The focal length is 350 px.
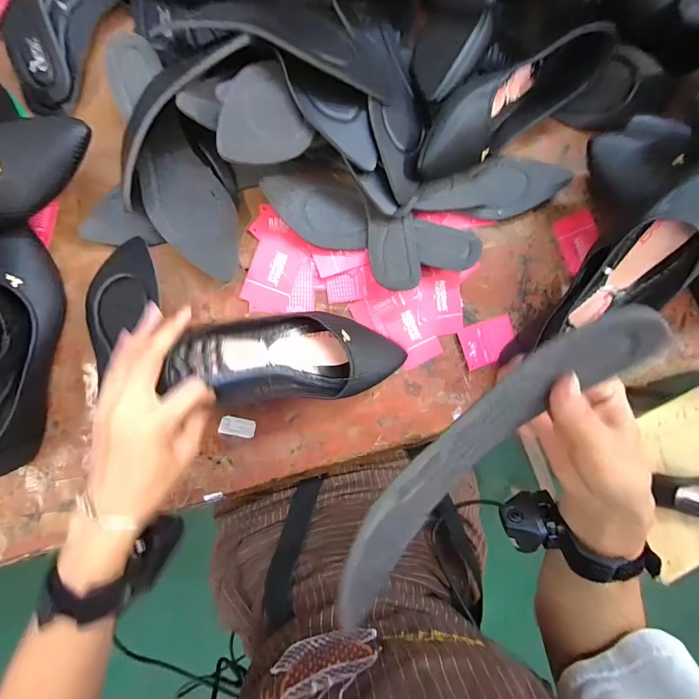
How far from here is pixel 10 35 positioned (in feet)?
1.20

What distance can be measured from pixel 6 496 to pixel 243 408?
10.21 inches

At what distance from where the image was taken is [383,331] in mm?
431

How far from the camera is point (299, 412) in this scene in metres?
0.42

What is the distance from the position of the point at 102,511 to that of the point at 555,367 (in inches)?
12.53

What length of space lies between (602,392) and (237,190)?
40.2 cm

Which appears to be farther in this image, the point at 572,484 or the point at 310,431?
the point at 310,431

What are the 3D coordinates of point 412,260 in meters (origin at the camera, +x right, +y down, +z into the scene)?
(0.071, -0.101, 0.401)

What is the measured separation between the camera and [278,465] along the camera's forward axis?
41.4cm

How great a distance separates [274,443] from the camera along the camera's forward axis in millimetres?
414

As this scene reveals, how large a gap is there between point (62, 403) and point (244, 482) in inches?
8.48

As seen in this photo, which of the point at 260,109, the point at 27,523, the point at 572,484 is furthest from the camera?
the point at 27,523

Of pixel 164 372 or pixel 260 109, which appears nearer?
pixel 164 372

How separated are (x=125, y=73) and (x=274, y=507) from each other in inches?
20.54

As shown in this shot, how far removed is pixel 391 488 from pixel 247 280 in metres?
0.30

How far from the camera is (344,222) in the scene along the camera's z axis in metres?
0.41

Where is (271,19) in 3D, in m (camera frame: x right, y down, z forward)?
(-0.080, -0.336, 0.360)

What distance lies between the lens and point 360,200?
0.41 meters

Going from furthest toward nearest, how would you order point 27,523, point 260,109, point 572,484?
point 27,523 → point 260,109 → point 572,484

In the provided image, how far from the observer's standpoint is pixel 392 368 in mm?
405

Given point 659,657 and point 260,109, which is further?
point 260,109

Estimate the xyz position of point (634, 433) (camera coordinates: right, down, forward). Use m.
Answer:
(0.172, 0.051, 0.214)

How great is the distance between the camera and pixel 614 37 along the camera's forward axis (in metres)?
0.39
